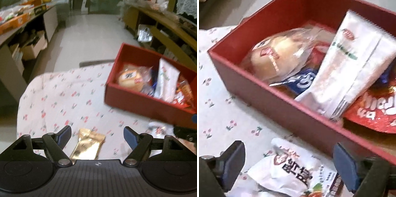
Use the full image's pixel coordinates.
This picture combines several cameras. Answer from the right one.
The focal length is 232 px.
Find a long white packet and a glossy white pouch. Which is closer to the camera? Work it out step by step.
Long white packet: at (354, 67), depth ≈ 23.9 cm
Glossy white pouch: at (296, 176), depth ≈ 21.5 cm
Comparison: 21.5 < 23.9
Closer to the camera: glossy white pouch
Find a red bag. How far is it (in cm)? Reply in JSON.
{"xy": [385, 107], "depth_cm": 24.7}
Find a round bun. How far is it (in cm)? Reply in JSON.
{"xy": [277, 60], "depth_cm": 25.4}
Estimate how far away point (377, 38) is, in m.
0.245
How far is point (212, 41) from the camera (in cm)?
37.1
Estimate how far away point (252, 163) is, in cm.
24.4
